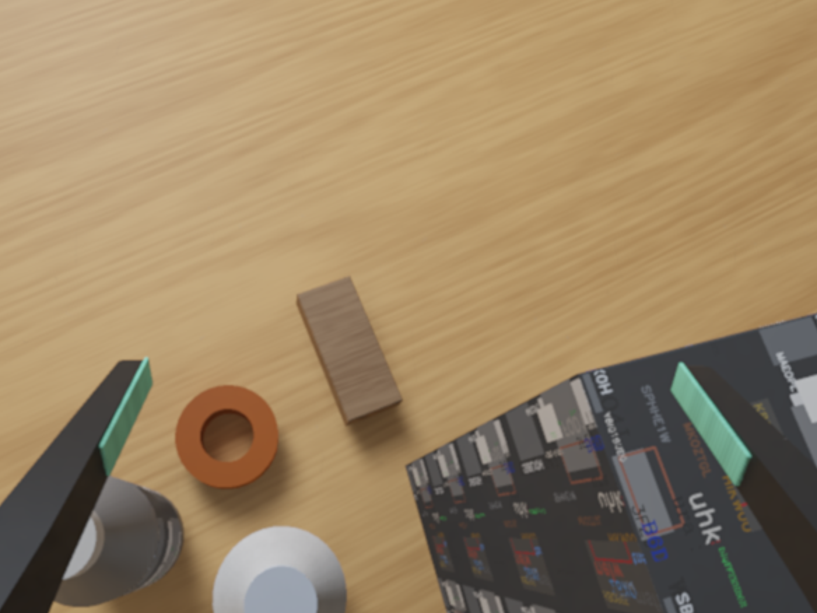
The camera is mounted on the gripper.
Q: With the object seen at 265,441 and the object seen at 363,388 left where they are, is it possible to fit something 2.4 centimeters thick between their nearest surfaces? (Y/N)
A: Y.
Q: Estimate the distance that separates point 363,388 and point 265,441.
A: 6.8 centimeters.
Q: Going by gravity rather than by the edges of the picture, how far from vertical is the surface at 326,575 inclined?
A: 35 deg.
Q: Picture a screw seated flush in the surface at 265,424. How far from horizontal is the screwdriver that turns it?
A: 90 deg.
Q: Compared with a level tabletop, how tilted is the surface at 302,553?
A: 55 deg.
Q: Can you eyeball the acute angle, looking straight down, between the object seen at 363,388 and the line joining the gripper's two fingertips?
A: 67 deg.
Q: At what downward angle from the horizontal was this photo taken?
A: 68 deg.
